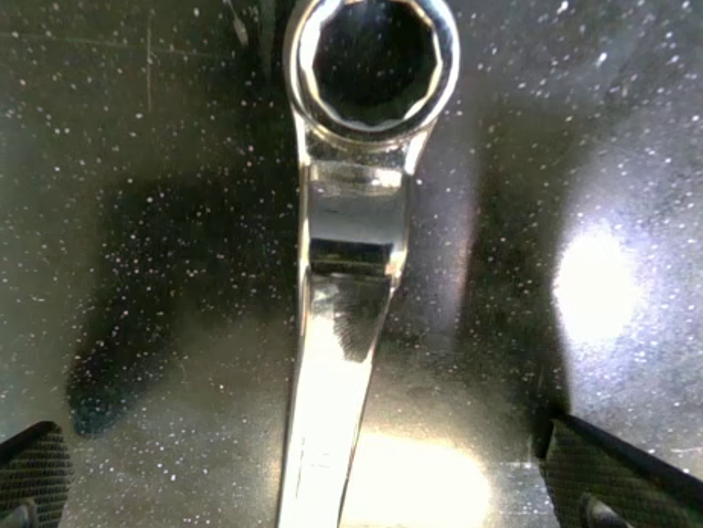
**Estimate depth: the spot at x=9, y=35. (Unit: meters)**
About 0.068 meters from the camera.

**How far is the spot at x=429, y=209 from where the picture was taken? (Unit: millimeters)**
It's 83 millimeters away.

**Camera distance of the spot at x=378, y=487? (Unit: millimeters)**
About 104 millimeters from the camera.

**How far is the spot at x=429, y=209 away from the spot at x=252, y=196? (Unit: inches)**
My estimate is 1.1 inches.

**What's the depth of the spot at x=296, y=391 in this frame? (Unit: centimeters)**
It's roughly 9.0 centimeters from the lens.

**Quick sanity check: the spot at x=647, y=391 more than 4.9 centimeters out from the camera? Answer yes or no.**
yes

